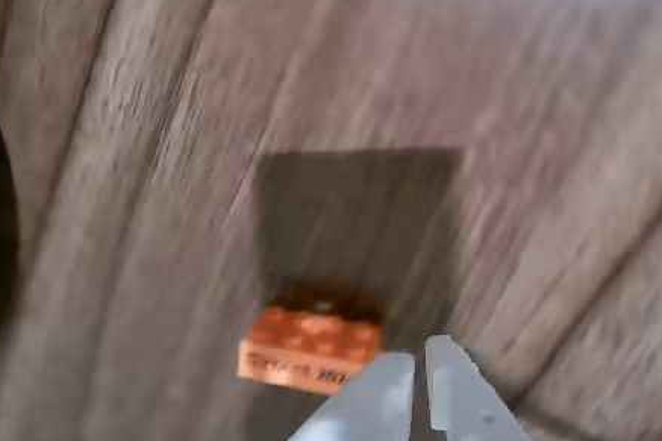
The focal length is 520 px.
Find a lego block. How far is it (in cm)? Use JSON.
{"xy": [296, 349], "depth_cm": 13.7}
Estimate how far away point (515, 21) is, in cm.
12.8
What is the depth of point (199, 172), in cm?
15.3
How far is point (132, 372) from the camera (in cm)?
17.0
